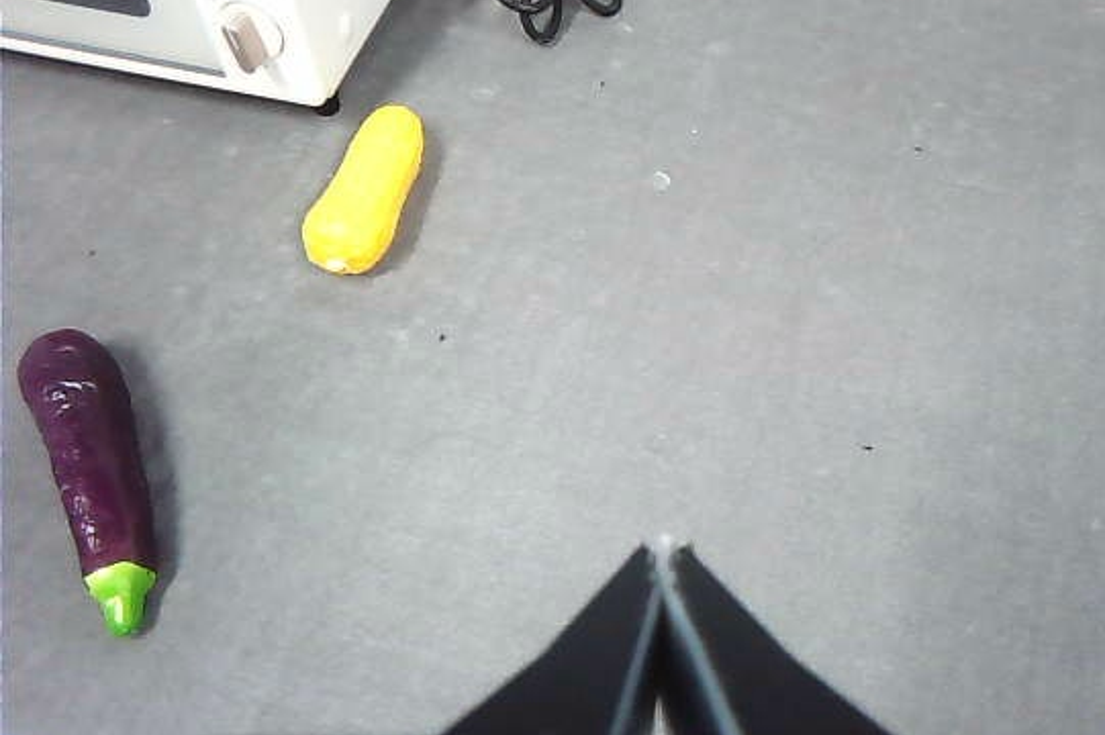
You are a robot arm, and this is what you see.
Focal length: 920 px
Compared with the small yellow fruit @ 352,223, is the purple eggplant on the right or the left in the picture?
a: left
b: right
a
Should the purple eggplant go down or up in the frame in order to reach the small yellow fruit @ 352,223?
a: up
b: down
a
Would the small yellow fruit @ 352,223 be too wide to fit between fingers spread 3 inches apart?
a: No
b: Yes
a
